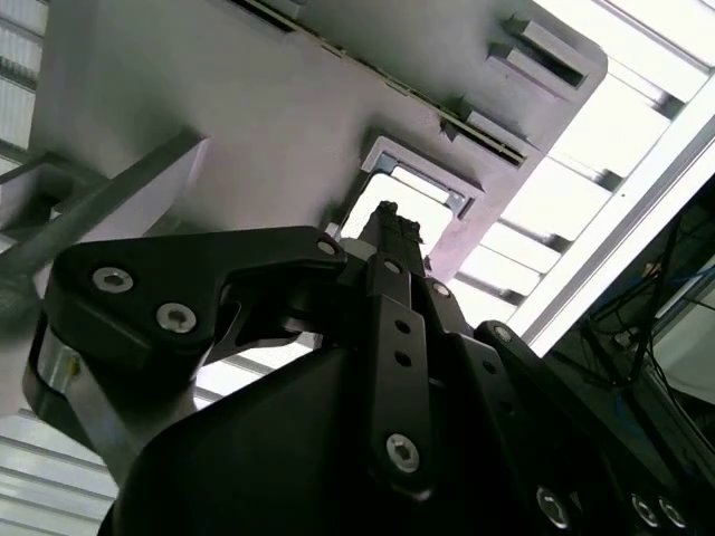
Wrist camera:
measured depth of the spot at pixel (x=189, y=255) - 8.8 centimeters
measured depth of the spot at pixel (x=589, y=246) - 23.7 centimeters
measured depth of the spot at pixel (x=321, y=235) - 12.0 centimeters
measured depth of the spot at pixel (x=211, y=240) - 9.6 centimeters
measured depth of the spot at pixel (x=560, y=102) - 19.3 centimeters
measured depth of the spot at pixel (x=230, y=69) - 19.1 centimeters
